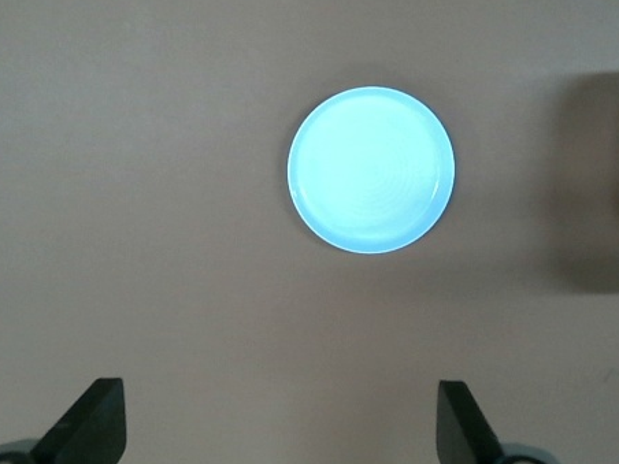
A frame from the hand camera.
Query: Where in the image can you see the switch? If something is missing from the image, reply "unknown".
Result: unknown
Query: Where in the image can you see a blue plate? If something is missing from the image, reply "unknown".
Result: x=371, y=170
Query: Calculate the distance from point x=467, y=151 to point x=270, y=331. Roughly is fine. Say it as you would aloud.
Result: three hundred twelve millimetres
